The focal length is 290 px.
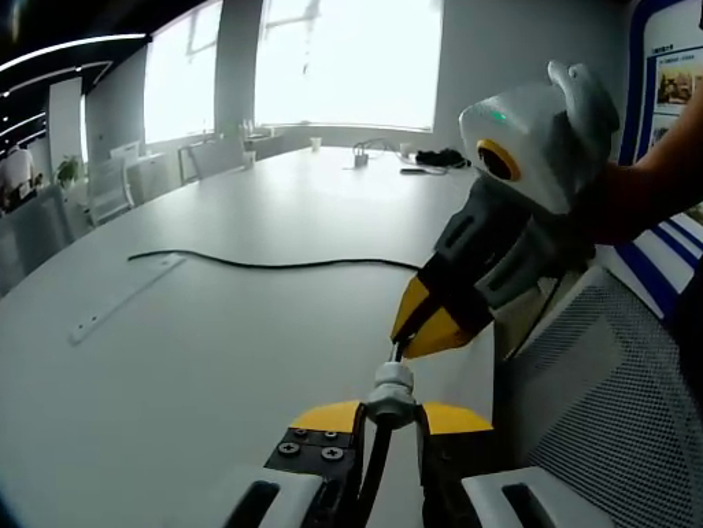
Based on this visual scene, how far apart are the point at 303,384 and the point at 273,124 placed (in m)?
3.090

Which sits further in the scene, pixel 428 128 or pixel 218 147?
pixel 428 128

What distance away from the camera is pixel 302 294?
43.3 centimetres

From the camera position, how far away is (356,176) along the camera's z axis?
3.717ft

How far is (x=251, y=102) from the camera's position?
9.047 ft

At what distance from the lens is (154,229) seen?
0.678 m

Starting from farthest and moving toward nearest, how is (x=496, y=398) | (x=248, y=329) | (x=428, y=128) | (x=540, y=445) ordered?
(x=428, y=128) > (x=248, y=329) > (x=496, y=398) > (x=540, y=445)

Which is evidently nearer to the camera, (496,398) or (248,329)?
(496,398)

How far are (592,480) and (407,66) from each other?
268.5cm

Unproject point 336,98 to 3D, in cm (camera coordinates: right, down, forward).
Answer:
(-18.7, -156.3, 243.2)

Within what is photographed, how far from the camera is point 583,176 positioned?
0.334ft

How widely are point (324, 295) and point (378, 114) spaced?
7.831 feet

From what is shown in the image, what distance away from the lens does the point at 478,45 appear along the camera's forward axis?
5.394ft

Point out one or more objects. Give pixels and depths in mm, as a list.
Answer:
- gland (388, 391): 115 mm

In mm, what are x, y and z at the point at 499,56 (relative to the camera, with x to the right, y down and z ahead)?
(1071, -1638, 1612)

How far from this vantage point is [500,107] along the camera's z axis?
10.9cm

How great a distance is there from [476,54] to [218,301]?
2421 mm

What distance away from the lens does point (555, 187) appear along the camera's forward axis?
0.107m
